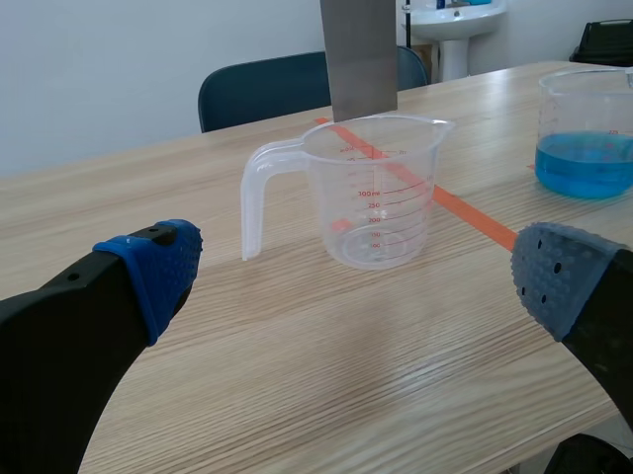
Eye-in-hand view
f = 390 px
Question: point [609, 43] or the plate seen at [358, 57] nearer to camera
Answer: the plate seen at [358, 57]

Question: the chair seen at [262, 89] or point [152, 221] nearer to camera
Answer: point [152, 221]

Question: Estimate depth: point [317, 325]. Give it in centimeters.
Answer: approx. 23.5 cm

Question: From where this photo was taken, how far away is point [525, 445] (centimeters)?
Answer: approx. 16.1 cm

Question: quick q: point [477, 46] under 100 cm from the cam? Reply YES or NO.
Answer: NO

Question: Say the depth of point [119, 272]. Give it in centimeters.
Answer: approx. 8.2 cm

